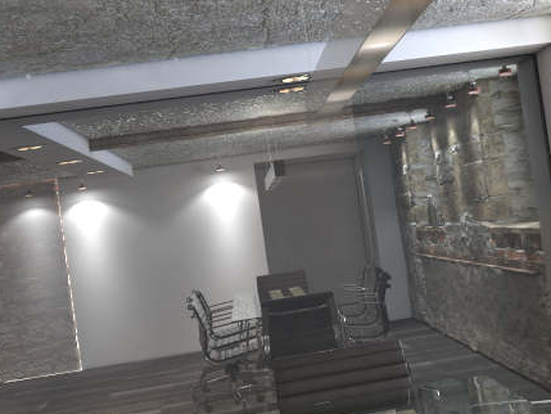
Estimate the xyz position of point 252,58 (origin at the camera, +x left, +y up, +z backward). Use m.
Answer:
(0.11, 0.70, -5.42)

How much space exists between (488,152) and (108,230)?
1.96 meters

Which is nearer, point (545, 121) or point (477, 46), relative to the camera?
point (477, 46)

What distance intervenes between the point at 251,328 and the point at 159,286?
1.63 feet

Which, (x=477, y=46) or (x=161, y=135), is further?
(x=161, y=135)

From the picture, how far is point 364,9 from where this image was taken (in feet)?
6.47

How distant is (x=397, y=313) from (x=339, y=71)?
11.2 feet

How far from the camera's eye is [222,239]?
5.81 meters

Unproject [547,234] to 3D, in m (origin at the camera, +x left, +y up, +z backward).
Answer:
(-1.42, -0.15, -5.83)

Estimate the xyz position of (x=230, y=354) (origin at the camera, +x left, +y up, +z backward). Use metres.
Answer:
(0.22, -0.73, -5.80)

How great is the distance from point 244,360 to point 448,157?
1.46 metres

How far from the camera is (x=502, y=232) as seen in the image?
5.82 m

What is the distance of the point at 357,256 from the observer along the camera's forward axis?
5827 millimetres

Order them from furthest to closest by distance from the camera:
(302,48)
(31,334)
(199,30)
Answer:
(31,334)
(302,48)
(199,30)

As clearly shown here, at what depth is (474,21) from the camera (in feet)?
17.7

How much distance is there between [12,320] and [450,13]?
2593 millimetres

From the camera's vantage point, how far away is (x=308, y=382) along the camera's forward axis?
4149 millimetres

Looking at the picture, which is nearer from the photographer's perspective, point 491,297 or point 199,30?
point 199,30

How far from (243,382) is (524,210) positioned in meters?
1.68

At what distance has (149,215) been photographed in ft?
19.0

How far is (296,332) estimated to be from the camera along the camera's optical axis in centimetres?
581

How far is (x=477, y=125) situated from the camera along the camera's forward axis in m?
5.83

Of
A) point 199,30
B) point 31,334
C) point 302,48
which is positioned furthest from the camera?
point 31,334
